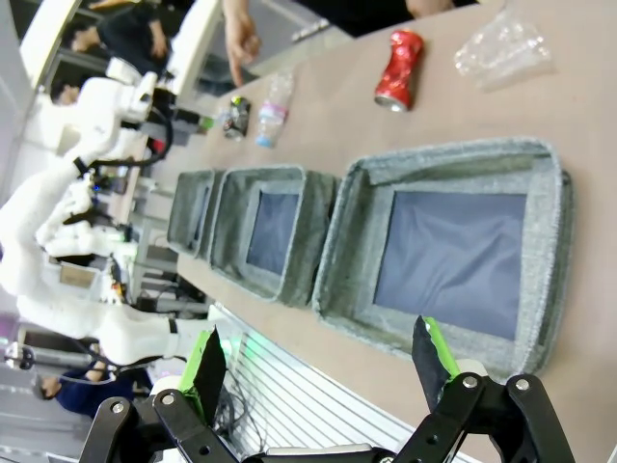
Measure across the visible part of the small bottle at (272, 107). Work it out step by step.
Actual span: about 5.3 cm
Edge pixels: (263, 104), (286, 112)
Span in pixels = sqrt((286 - 263)^2 + (112 - 104)^2) = 24 px
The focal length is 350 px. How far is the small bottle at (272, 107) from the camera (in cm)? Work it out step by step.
Distance from the camera = focal length * actual span / span in pixels = 350 * 5.3 / 24 = 77.3 cm
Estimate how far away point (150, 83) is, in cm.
72.7
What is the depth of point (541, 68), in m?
0.325
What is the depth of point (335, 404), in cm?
68.0
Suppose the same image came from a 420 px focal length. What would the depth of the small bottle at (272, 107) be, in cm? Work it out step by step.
Distance from the camera = focal length * actual span / span in pixels = 420 * 5.3 / 24 = 92.8 cm
